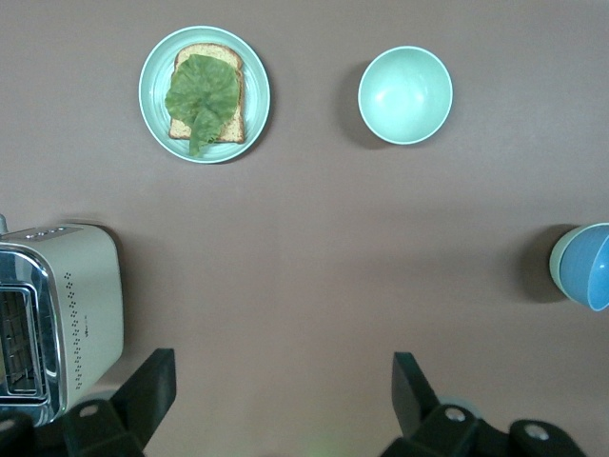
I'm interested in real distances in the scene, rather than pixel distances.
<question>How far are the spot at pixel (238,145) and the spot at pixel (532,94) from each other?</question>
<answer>470 mm</answer>
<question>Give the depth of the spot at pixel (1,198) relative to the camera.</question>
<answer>605 mm</answer>
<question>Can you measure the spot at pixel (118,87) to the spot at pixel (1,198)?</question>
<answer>272 mm</answer>
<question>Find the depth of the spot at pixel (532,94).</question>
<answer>577 mm</answer>
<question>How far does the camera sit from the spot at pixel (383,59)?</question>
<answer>529 mm</answer>
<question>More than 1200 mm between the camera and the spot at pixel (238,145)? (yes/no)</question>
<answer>no</answer>
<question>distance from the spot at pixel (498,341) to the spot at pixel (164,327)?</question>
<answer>588 mm</answer>
